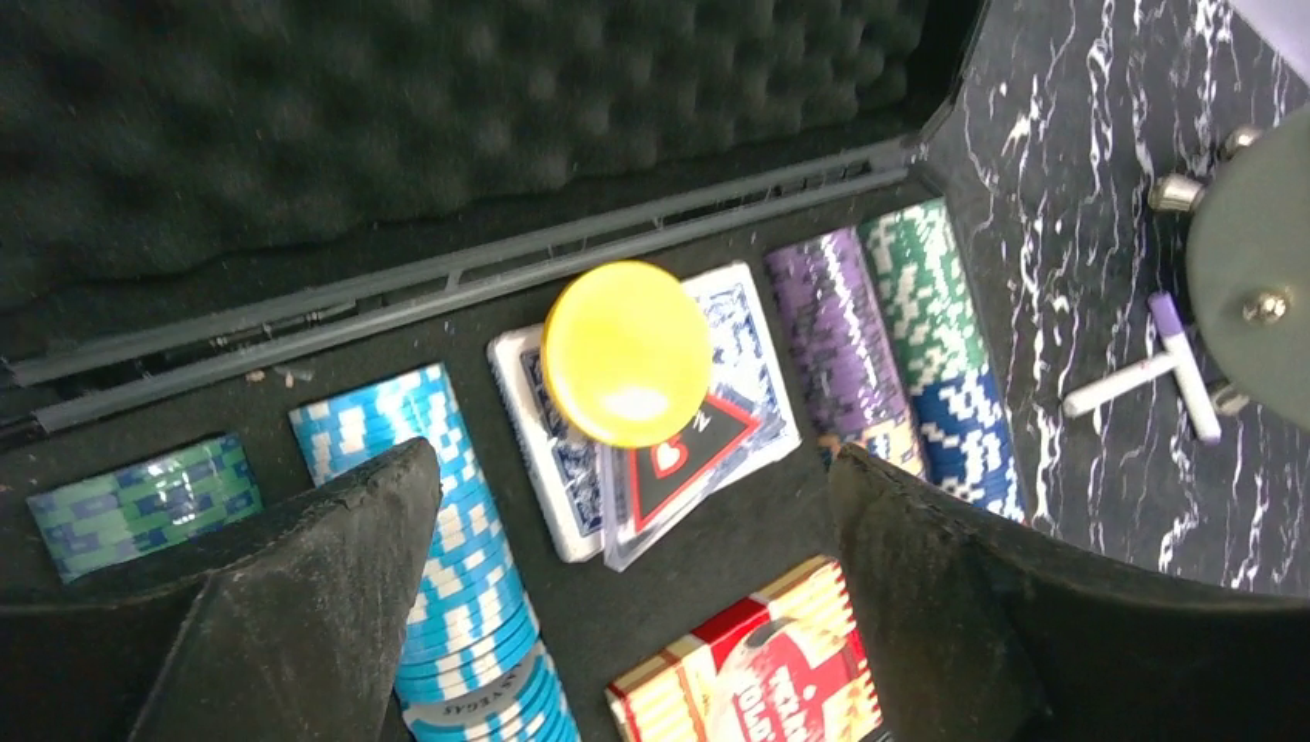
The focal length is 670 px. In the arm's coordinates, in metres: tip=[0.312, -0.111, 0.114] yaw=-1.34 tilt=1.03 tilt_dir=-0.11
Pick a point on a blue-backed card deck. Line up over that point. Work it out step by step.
Blue-backed card deck: at (556, 447)
Going straight down, the gripper lands at: (559, 449)
Gap right in the picture ≈ -0.001 m
Gap up in the picture ≈ 0.000 m
Picture right, in the arm's axes = (cos(yaw), sin(yaw)) = (cos(-1.34), sin(-1.34)) = (0.229, -0.973)
Picture up, in the arm's axes = (-sin(yaw), cos(yaw)) = (0.973, 0.229)
Move = gap right × picture right + gap up × picture up = -0.001 × (0.229, -0.973) + 0.000 × (0.973, 0.229) = (0.000, 0.001) m
Goal = tip + move = (0.312, -0.111) + (0.000, 0.001) = (0.312, -0.110) m
Distance to move = √(0.000² + 0.001²) = 0.001 m
Already lined up (within 0.02 m)? 0.001 < 0.02, so yes
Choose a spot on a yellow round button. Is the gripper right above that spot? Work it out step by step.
Yellow round button: at (624, 339)
Going straight down, the gripper lands at: (559, 449)
Gap right in the picture ≈ 0.011 m
Gap up in the picture ≈ 0.029 m
Picture right, in the arm's axes = (cos(yaw), sin(yaw)) = (cos(-1.34), sin(-1.34)) = (0.229, -0.973)
Picture up, in the arm's axes = (-sin(yaw), cos(yaw)) = (0.973, 0.229)
Move = gap right × picture right + gap up × picture up = 0.011 × (0.229, -0.973) + 0.029 × (0.973, 0.229) = (0.031, -0.004) m
Goal = tip + move = (0.312, -0.111) + (0.031, -0.004) = (0.343, -0.115) m
Distance to move = √(0.031² + (-0.004)²) = 0.031 m
Lined up (within 0.02 m)? 0.031 ≥ 0.02, so no
